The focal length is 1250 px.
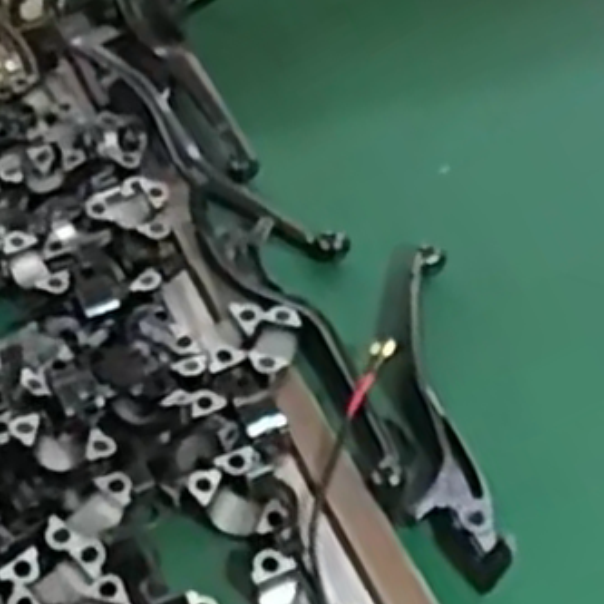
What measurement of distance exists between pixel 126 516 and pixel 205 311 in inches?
5.01

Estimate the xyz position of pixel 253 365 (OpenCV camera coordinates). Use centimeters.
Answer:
(-2.2, 2.8, 56.1)

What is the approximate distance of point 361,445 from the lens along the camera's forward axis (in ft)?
1.838

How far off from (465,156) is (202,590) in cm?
30.7

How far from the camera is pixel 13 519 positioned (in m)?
0.505

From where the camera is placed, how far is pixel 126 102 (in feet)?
2.226

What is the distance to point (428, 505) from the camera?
52.5cm

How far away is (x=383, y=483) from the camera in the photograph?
20.91 inches

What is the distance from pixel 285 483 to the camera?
0.523 m

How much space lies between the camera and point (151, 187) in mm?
643

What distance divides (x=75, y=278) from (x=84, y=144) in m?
0.106

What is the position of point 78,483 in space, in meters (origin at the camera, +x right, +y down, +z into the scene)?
(-0.093, 0.076, 0.515)

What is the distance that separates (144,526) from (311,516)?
6.9 cm

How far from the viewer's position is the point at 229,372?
559mm

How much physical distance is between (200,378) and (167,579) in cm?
10.2

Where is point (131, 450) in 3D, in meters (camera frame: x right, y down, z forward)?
(-0.073, 0.064, 0.529)

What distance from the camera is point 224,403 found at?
550 mm

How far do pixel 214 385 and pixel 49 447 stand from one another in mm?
81
